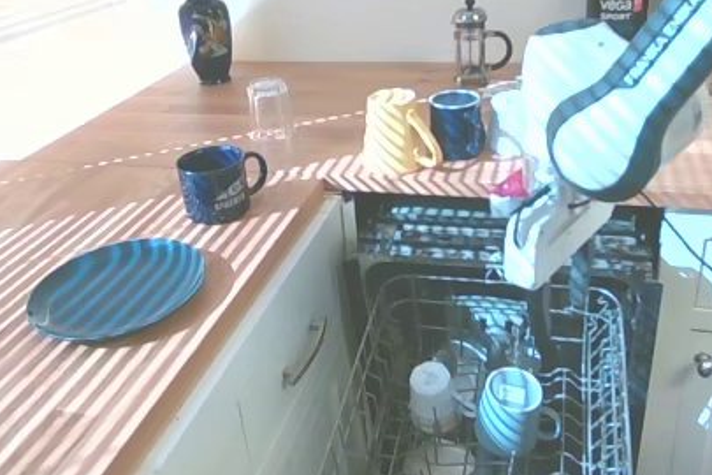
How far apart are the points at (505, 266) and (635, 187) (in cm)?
18.8
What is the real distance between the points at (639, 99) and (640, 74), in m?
0.020
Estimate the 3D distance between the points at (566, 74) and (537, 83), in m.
0.031
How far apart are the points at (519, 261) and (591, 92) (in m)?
0.210
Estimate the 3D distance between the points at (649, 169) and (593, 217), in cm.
23.7
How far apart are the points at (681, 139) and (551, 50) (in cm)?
14.6
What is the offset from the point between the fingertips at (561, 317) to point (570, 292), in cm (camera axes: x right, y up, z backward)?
1.9, 2.3, -2.9
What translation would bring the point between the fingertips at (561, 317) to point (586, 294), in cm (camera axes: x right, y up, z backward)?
3.4, 2.4, -1.7
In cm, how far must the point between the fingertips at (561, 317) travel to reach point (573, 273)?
5.5
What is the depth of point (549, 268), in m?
0.731
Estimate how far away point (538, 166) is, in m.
0.720
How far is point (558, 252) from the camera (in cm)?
74.0
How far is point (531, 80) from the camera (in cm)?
69.6
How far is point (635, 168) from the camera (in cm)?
56.5
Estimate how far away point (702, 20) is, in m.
0.508
